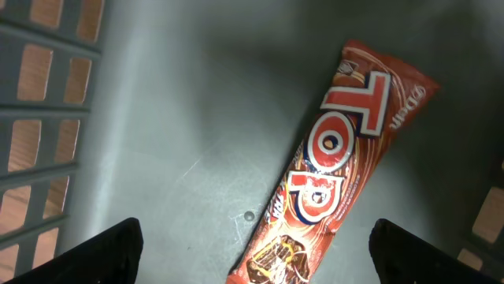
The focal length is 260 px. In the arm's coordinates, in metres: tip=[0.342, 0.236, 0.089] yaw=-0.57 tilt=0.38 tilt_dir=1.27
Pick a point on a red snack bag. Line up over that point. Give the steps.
Red snack bag: pixel (380, 91)
Going straight down, the gripper lands at: (263, 185)
Offset right in the image ~ 0.063 m
Offset up in the image ~ 0.058 m
Image right, in the arm's axes = (cos(yaw), sin(yaw)) = (cos(-0.57), sin(-0.57)) = (0.842, -0.540)
Image up, in the arm's axes = (-sin(yaw), cos(yaw)) = (0.540, 0.842)
Move = offset right * image right + offset up * image up = 0.063 * (0.842, -0.540) + 0.058 * (0.540, 0.842) = (0.084, 0.015) m
Goal = tip + move = (0.342, 0.236) + (0.084, 0.015) = (0.426, 0.251) m
Distance to move = sqrt(0.084**2 + 0.015**2) = 0.085 m
Lined up before moving (within 0.02 m)? 0.085 >= 0.02, so no
